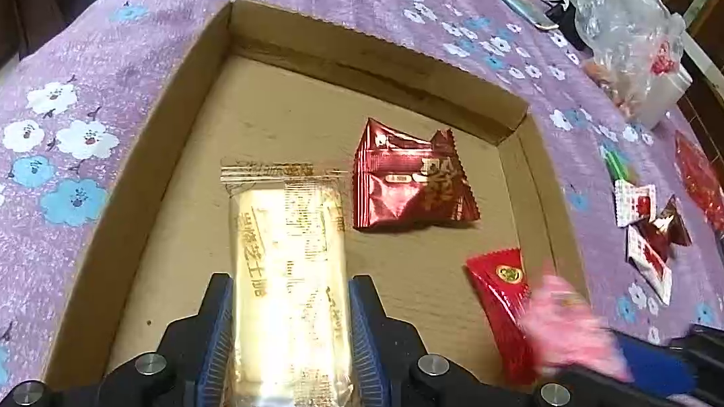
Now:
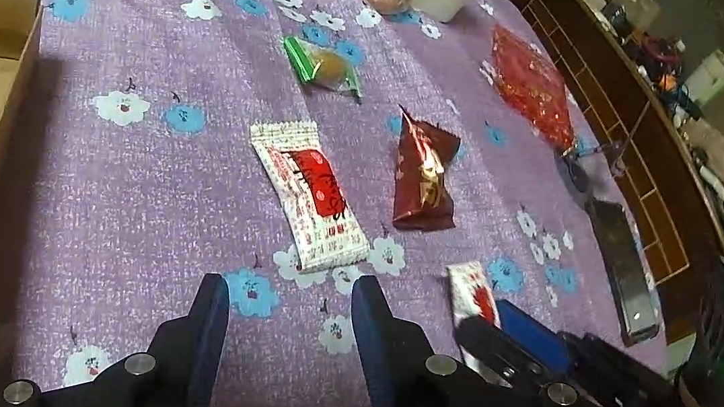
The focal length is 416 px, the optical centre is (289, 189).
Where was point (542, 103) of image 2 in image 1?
[709, 197]
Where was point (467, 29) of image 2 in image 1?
[660, 134]
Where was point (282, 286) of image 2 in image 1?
[635, 308]
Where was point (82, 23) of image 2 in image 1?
hidden
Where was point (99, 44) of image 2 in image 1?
hidden
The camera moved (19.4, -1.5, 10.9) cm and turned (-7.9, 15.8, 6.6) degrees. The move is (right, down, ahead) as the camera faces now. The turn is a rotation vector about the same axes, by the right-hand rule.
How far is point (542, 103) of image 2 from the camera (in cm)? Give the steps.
In image 1: (709, 197)
Lens distortion: too large to triangulate
Depth ≈ 38.7 cm
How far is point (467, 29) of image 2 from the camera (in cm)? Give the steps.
In image 1: (660, 134)
Lens distortion: too large to triangulate
Depth ≈ 42.9 cm
